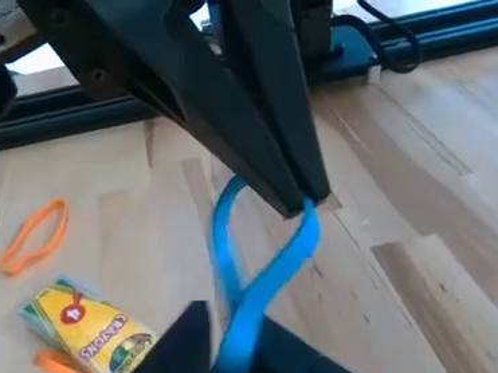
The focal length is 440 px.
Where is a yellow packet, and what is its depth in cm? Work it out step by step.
Pixel: (83, 326)
Endpoints: (68, 353), (106, 302)
Size in the image = sqrt((106 - 68)^2 + (353 - 302)^2) = 64 px
Actual size: about 3.6 cm
Distance from the camera = focal length * actual size / size in the image = 440 * 3.6 / 64 = 24.8 cm
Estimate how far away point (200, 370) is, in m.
0.069
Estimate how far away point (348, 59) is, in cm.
41.7
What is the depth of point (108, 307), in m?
0.254
